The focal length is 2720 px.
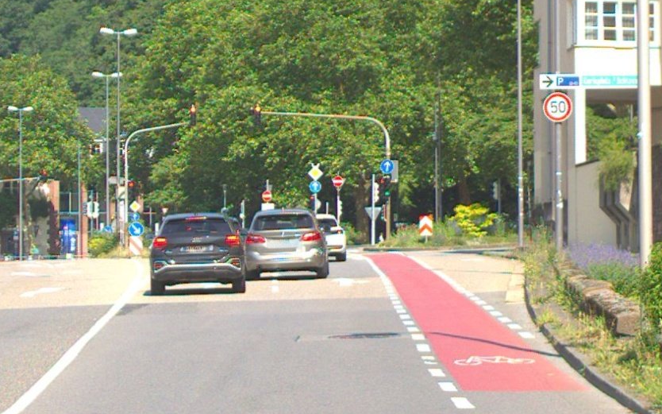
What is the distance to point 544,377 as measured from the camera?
2494 cm

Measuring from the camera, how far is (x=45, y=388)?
24.2 meters

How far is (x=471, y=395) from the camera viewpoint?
75.2 ft

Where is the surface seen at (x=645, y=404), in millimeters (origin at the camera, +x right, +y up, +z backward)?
(2466, -1542, -21361)

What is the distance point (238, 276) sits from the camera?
49718 mm

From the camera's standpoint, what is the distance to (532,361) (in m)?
27.4

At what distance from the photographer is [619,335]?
28476 mm

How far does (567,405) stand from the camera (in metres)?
21.6

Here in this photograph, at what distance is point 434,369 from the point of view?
85.1 feet

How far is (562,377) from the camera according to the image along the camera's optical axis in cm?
2488

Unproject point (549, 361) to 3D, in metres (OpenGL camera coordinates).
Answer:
(2.20, -1.55, -27.35)
